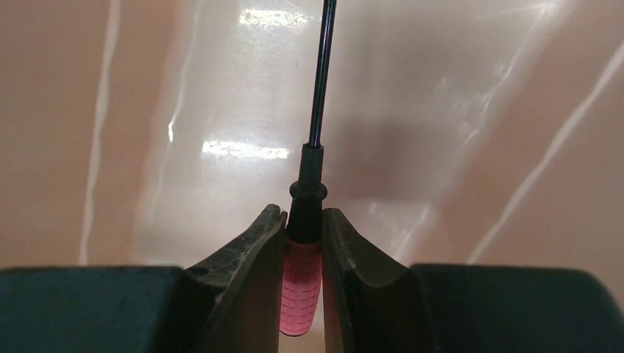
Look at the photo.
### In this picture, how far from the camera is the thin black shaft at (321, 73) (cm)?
11.6 cm

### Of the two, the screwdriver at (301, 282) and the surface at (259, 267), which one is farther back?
The screwdriver at (301, 282)

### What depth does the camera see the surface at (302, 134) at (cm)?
17.2 cm

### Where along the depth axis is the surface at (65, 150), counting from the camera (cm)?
11.8 cm

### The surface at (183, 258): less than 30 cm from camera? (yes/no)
Yes

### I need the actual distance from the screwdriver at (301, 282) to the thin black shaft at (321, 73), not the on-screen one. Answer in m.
0.085 m

